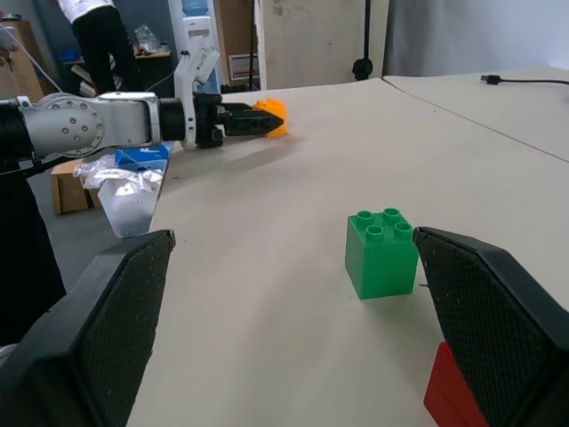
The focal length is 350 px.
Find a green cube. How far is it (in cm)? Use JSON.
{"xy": [382, 253], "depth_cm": 18.7}
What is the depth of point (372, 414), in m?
0.146
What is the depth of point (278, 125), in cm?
45.2
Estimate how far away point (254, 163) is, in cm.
39.2
